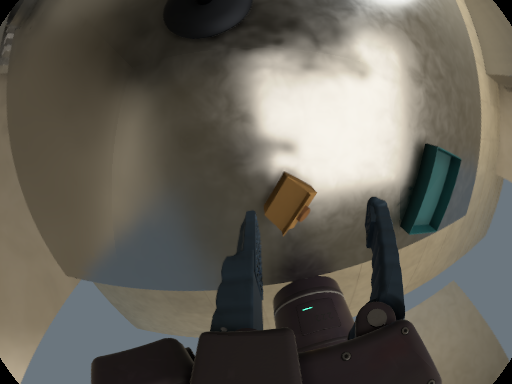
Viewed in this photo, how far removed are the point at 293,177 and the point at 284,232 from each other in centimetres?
10.6

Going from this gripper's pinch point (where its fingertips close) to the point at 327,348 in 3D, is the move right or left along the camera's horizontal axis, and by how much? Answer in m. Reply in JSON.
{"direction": "right", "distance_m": 0.026}

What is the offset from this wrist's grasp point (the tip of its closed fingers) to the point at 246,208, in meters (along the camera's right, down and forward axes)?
(-0.023, 0.001, 0.195)

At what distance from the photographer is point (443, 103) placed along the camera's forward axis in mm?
289

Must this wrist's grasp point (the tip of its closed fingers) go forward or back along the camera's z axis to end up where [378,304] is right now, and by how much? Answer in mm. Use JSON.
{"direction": "back", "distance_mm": 132}

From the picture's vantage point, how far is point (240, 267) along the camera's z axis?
0.11 metres

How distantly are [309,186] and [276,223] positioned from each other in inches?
3.84

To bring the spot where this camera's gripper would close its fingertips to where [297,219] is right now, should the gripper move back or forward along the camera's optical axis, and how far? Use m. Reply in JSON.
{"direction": "forward", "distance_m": 0.129}

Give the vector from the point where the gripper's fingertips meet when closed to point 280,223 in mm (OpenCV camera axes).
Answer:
(42, 23, 132)

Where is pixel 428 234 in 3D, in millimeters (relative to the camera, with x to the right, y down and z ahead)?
(652, 161, 465)

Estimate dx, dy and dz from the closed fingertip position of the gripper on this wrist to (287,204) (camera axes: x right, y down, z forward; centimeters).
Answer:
(5.4, -1.3, 12.5)

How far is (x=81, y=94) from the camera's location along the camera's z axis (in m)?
0.27

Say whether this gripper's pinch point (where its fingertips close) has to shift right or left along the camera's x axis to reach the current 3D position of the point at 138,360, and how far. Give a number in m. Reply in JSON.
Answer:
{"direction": "left", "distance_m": 0.062}

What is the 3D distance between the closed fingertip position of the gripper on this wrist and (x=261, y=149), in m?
0.19

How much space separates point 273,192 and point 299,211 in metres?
0.08

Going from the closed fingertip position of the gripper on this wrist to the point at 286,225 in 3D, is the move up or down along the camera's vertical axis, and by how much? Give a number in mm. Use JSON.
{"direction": "down", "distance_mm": 25}

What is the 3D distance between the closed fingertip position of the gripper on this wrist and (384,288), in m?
0.14

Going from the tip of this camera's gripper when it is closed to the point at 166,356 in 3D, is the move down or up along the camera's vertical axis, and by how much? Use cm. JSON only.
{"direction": "down", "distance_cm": 4.7}

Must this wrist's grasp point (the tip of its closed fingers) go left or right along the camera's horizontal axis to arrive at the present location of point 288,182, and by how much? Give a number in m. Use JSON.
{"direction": "right", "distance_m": 0.056}

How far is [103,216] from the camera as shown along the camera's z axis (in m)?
0.40
